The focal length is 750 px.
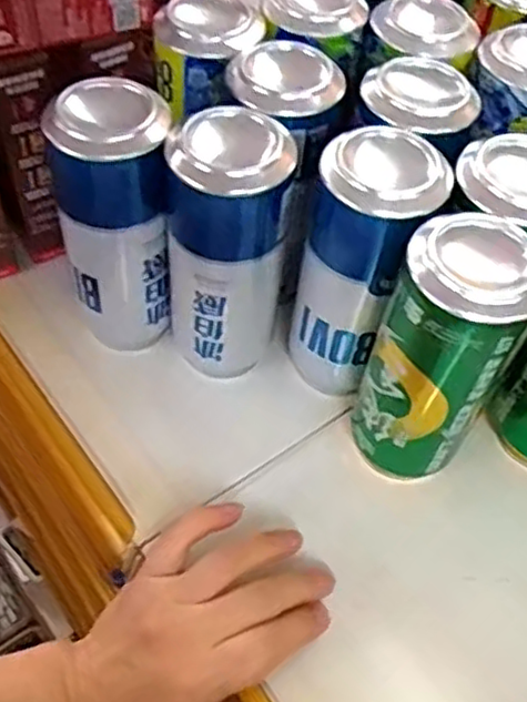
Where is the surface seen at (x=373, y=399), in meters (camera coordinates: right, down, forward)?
(0.059, 0.027, 0.406)

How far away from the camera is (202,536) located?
0.391 meters

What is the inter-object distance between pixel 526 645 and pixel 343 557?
0.341 ft

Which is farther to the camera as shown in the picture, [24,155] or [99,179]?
[24,155]

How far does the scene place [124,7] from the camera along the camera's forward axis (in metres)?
0.417

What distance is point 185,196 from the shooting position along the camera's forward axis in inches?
15.22

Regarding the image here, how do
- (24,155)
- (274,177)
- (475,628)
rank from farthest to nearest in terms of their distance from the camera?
(24,155) > (475,628) > (274,177)

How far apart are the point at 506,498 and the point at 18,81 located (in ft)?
1.212

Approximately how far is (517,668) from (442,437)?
125 millimetres

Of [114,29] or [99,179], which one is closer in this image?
[99,179]

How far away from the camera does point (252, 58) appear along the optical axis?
1.332 feet

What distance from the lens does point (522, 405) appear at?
17.17 inches

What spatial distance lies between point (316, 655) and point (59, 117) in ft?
0.996

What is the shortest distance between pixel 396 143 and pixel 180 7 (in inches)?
6.41

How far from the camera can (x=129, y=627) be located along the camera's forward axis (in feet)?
1.233

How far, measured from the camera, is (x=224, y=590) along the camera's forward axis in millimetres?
369

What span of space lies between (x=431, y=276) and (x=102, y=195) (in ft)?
0.577

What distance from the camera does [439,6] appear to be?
0.448 meters

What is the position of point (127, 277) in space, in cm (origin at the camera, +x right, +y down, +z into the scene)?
(-7.9, -4.2, 42.8)

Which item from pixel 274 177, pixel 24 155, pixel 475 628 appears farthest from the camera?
pixel 24 155

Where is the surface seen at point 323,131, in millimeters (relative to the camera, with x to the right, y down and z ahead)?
(32, -119, 407)

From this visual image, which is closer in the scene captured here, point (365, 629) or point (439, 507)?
point (365, 629)

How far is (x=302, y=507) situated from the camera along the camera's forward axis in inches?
16.92
